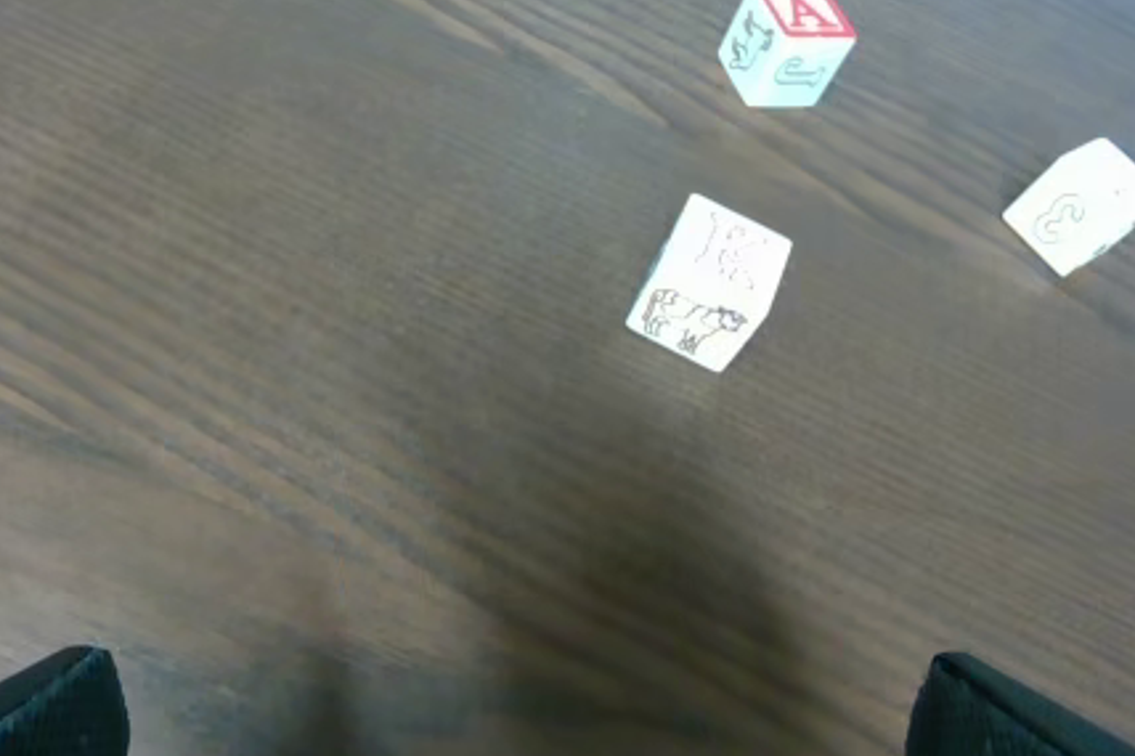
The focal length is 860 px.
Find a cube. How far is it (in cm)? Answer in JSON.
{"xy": [1096, 194], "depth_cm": 27.9}
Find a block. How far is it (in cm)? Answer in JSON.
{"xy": [712, 282], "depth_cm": 21.9}
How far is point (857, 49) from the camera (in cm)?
33.9
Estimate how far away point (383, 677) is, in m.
0.181
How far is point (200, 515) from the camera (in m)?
0.189
